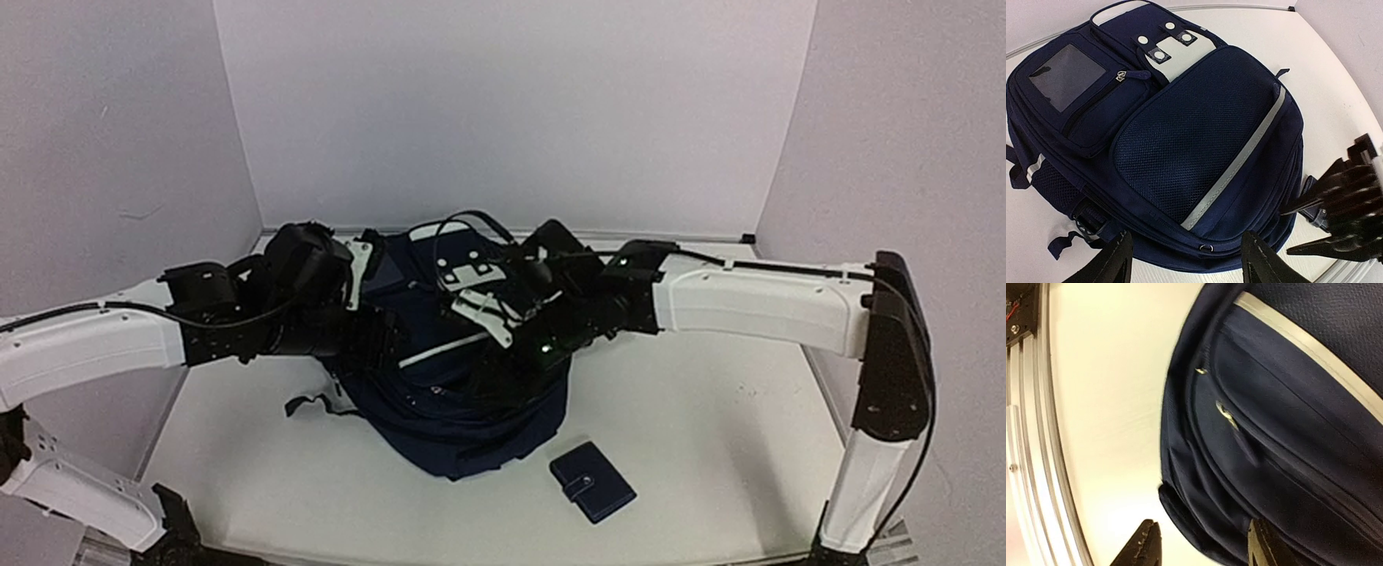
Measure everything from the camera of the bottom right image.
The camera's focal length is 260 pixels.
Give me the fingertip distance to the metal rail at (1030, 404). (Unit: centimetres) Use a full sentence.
The metal rail at (1030, 404) lies roughly 31 centimetres from the fingertips.
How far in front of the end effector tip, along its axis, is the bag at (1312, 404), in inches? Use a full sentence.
Along the tool axis, the bag at (1312, 404) sits beyond the tool tip by 2 inches.
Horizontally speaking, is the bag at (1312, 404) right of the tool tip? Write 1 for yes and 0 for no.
1
